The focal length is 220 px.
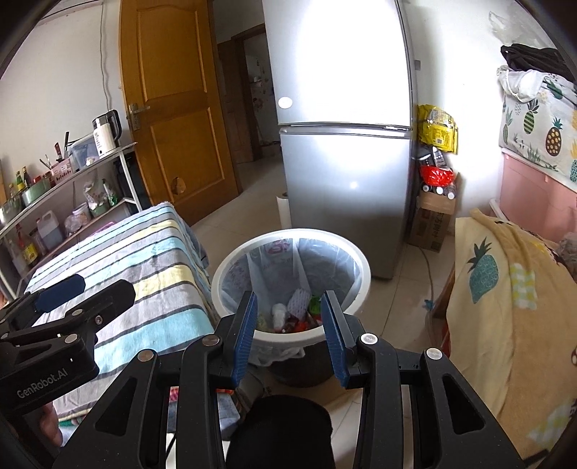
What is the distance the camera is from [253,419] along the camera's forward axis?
0.23 metres

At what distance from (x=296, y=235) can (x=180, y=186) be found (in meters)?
1.29

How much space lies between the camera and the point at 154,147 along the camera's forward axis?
1.14 meters

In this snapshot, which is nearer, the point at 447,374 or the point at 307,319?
the point at 447,374

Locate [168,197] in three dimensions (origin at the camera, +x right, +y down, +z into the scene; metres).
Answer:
(-0.803, -0.311, 1.335)

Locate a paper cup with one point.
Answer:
(292, 314)

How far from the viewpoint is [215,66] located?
1.27 meters

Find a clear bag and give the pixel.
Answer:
(233, 269)

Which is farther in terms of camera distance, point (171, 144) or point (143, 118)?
point (171, 144)

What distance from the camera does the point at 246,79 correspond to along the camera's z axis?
2.46 m

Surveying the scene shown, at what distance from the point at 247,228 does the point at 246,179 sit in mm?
1106

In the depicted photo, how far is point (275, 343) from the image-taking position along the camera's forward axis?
0.23 m

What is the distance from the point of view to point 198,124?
1.35 metres

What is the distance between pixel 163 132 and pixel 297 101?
1.00m

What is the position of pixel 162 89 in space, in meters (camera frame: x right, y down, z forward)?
(-0.813, -0.998, 1.012)

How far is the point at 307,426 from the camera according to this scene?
0.23 meters

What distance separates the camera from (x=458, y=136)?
74.9cm

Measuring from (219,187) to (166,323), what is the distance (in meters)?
1.62

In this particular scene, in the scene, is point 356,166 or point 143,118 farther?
point 143,118
